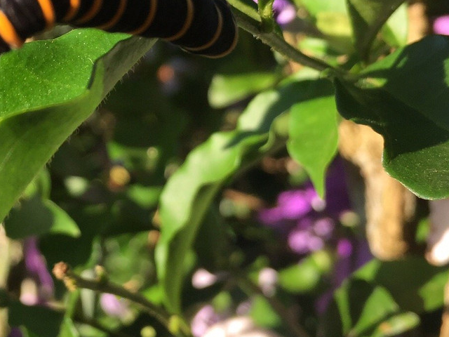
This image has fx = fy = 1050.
what is distance of the large green leaf at 208,183 to the camera 16.6 centimetres
